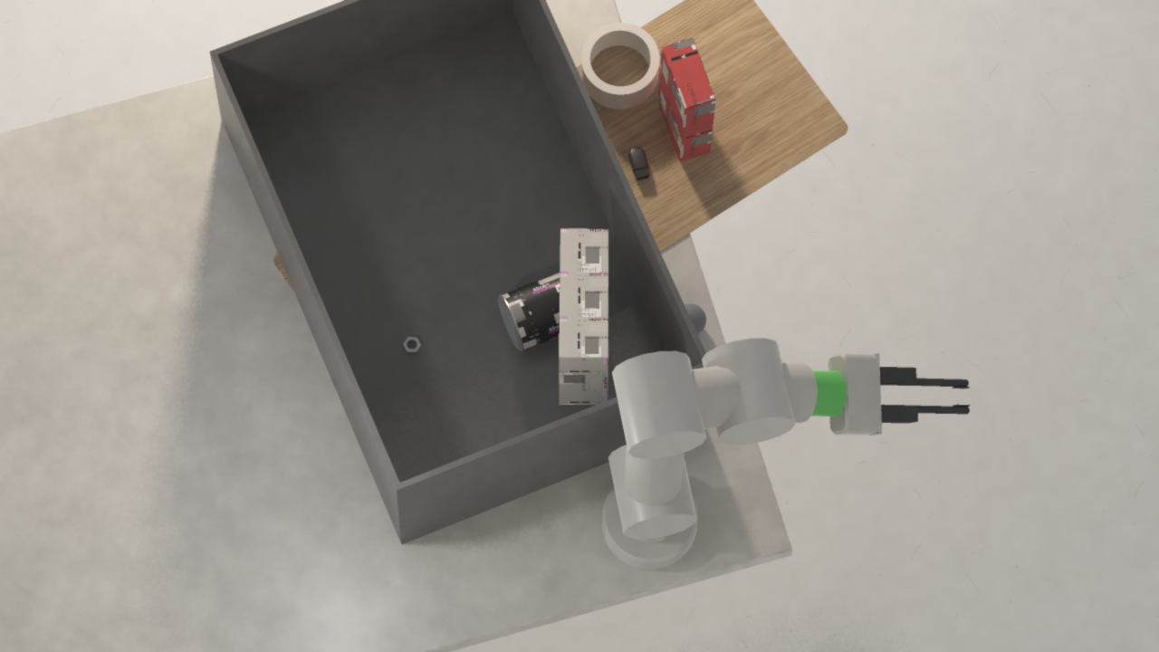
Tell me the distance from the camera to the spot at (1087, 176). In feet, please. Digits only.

20.4

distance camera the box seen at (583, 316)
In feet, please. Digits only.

17.2

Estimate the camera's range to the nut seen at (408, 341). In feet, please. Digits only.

17.8

